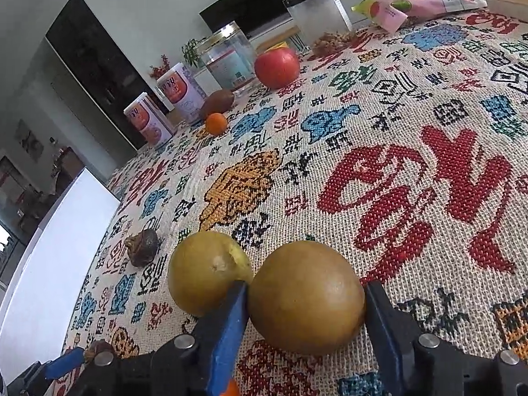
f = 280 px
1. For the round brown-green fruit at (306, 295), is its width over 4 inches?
nope
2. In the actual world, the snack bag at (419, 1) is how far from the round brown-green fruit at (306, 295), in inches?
About 17.2 inches, straight-line.
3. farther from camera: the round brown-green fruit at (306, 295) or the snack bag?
The snack bag.
